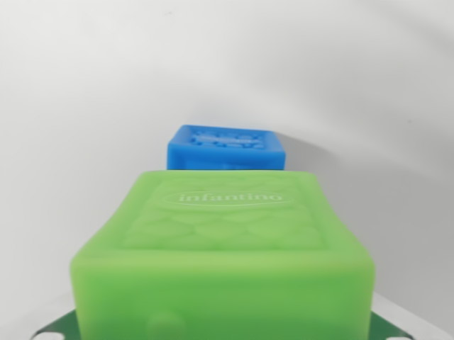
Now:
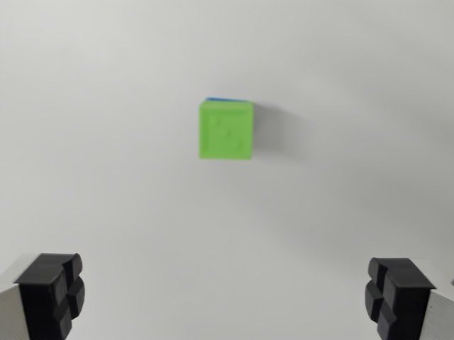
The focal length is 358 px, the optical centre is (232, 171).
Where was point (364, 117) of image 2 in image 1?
out of view
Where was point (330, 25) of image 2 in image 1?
out of view
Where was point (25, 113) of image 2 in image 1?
out of view
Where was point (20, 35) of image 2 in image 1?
out of view
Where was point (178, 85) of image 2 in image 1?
[118, 95]
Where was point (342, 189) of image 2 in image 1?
out of view
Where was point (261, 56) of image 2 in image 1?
[305, 26]
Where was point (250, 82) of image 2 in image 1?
[280, 86]
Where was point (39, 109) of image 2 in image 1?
out of view
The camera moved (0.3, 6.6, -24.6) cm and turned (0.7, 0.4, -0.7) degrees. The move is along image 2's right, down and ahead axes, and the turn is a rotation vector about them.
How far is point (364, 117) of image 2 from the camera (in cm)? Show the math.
In image 1: out of view, so can't triangulate
Depth ≈ 45.9 cm
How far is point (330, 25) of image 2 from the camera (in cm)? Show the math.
In image 1: out of view, so can't triangulate
Depth ≈ 43.0 cm
